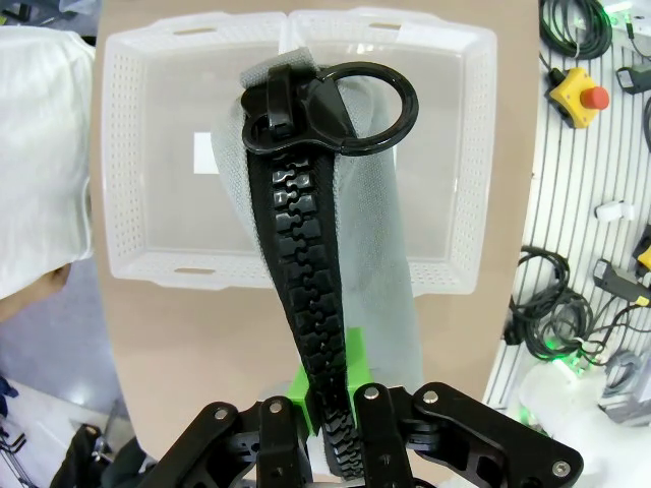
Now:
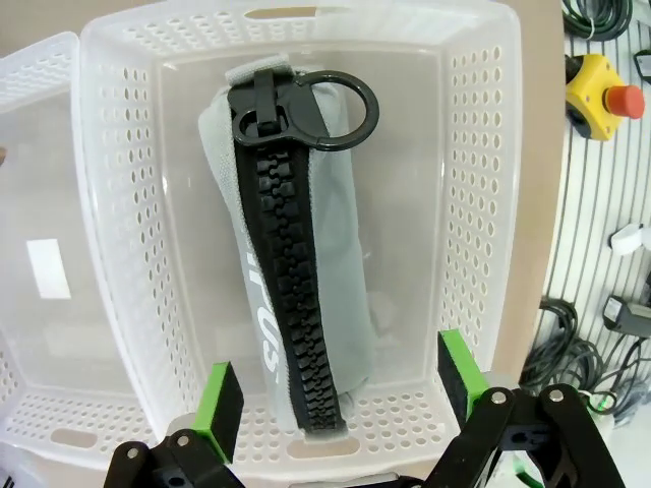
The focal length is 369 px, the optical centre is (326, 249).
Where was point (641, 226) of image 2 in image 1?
[621, 201]
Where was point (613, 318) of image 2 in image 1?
[600, 276]
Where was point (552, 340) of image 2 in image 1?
[550, 288]
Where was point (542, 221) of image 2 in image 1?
[524, 160]
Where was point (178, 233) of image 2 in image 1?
hidden
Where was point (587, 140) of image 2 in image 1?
[574, 130]
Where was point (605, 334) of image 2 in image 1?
[598, 294]
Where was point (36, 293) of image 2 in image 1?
[191, 169]
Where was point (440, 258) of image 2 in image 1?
[458, 171]
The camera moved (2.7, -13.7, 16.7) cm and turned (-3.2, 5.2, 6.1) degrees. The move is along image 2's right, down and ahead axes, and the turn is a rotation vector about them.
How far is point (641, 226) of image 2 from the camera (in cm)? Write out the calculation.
Same point in image 1: (621, 201)
Lens distortion: too large to triangulate
Depth by eye ~ 39.1 cm
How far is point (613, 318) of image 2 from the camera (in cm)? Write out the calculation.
Same point in image 1: (600, 276)
Lens distortion: too large to triangulate
Depth by eye ~ 43.1 cm
